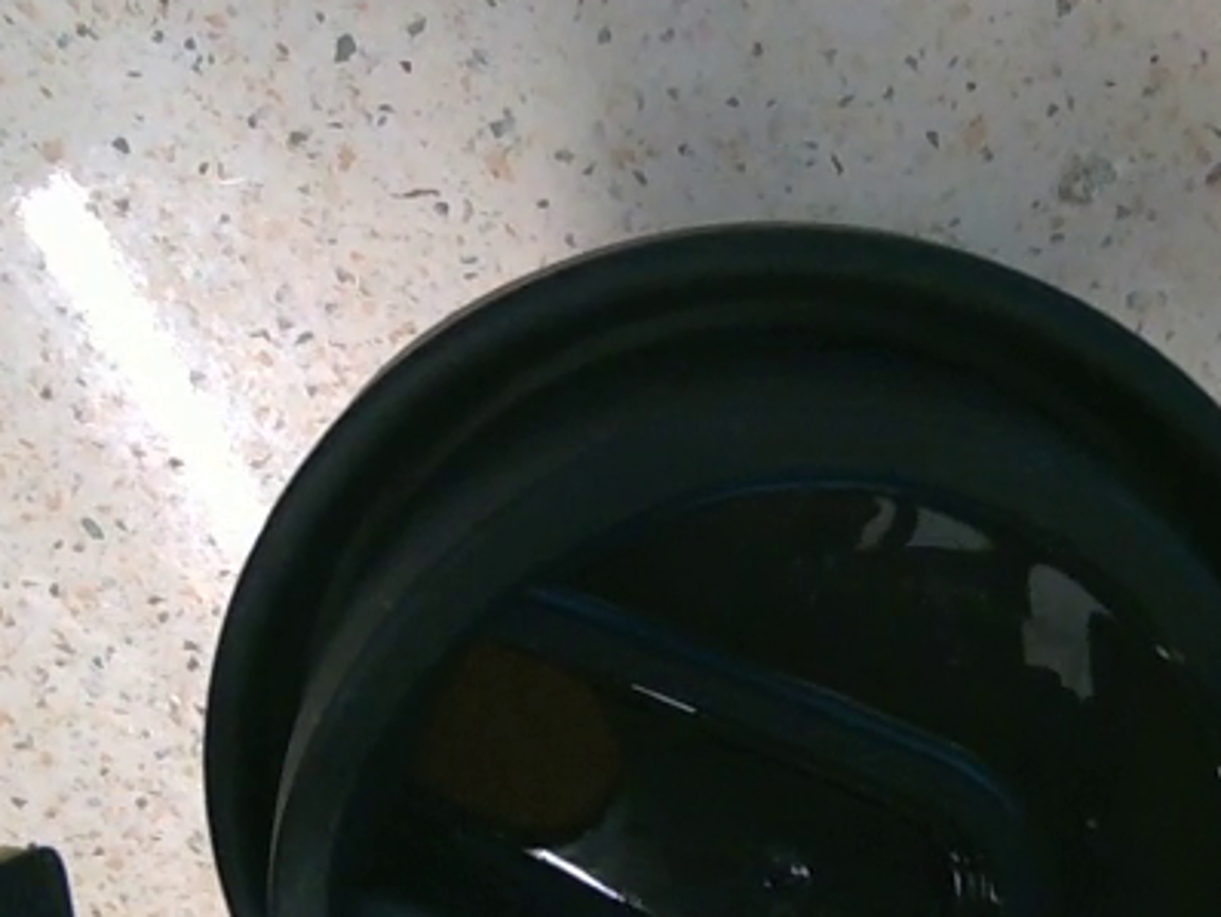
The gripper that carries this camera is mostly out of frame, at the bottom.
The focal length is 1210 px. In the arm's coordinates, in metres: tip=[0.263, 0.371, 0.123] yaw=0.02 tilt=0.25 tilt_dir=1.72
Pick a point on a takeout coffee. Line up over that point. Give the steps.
Takeout coffee: pixel (774, 722)
Going straight down, the gripper lands at: (642, 902)
Error right in the image: about 0.008 m
Error up in the image: about 0.021 m
Image right, in the arm's axes = (cos(yaw), sin(yaw)) = (cos(0.02), sin(0.02)) = (1.000, 0.020)
Image up, in the arm's axes = (-sin(yaw), cos(yaw)) = (-0.020, 1.000)
Move = error right * image right + error up * image up = 0.008 * (1.000, 0.020) + 0.021 * (-0.020, 1.000) = (0.008, 0.021) m
New position = tip + move = (0.263, 0.371) + (0.008, 0.021) = (0.271, 0.392) m
Distance to move = sqrt(0.008^2 + 0.021^2) = 0.022 m
Already lined up (within 0.02 m)? 0.022 >= 0.02, so no
